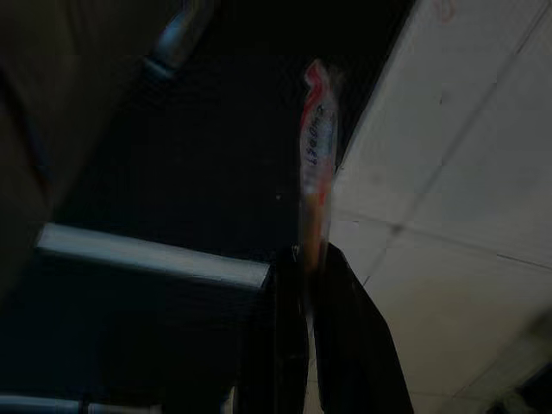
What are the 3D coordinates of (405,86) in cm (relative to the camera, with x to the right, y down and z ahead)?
(23.6, -21.0, 63.4)

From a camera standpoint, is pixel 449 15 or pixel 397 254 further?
pixel 397 254

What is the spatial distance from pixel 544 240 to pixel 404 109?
513 millimetres

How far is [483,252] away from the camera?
82.9cm

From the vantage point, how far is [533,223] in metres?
0.818

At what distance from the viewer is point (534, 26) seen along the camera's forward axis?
2.054ft

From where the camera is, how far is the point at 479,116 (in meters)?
0.687

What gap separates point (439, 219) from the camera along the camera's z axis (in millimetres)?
779

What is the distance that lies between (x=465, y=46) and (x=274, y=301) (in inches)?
27.77

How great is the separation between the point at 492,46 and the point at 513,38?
41 millimetres

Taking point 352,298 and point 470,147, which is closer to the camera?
point 352,298

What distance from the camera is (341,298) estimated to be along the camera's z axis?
0.078 meters

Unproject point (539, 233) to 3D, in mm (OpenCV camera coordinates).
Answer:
(625, 74, 826)

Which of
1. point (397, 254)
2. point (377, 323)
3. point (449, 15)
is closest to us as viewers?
point (377, 323)

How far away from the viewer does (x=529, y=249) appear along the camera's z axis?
0.836 m

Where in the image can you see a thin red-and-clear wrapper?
[316,147]

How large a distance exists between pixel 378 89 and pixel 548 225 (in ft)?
1.834

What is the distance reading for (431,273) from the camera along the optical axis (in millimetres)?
851
